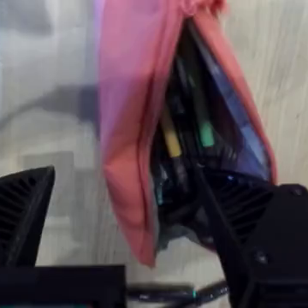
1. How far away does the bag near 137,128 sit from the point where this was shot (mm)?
197 millimetres
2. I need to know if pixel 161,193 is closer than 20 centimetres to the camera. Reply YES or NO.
NO
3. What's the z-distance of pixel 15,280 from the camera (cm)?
9.4 centimetres
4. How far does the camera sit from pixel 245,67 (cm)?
27.6 centimetres
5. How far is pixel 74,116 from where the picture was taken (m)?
0.268 metres
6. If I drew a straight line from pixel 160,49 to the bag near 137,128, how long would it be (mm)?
50 millimetres
